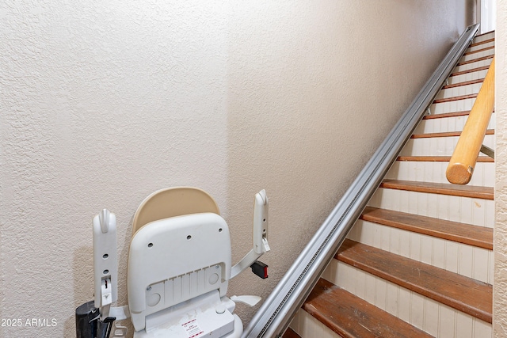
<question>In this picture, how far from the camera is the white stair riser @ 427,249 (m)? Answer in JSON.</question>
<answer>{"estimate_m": 1.43}</answer>
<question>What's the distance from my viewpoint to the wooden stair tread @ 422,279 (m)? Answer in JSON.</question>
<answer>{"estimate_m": 1.30}</answer>
